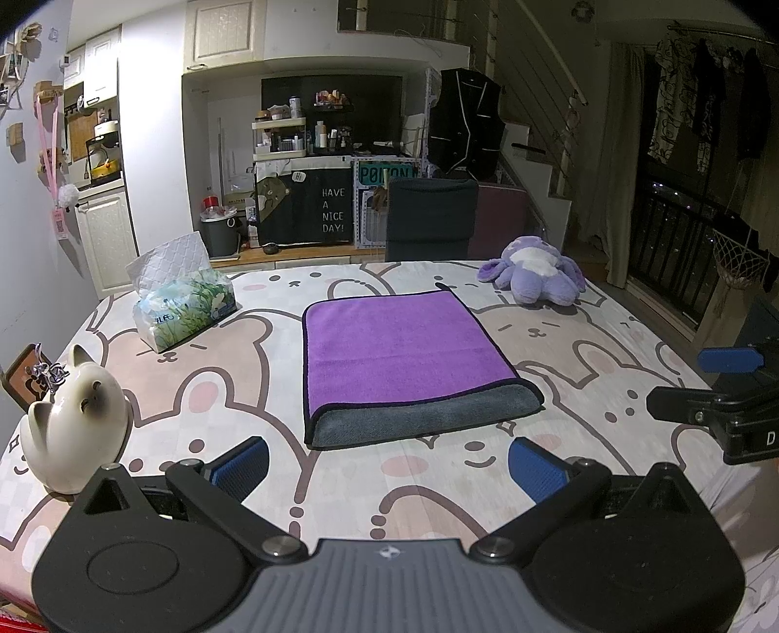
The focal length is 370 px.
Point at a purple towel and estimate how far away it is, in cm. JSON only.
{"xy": [374, 354], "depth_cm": 52.5}
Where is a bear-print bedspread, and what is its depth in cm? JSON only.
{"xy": [228, 385], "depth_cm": 46.1}
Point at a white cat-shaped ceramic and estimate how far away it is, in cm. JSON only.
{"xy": [82, 409], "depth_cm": 29.1}
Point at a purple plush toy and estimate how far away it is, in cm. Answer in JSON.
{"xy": [531, 267], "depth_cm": 68.5}
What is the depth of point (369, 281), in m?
0.733
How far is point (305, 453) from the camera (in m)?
0.383
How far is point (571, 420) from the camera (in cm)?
43.3
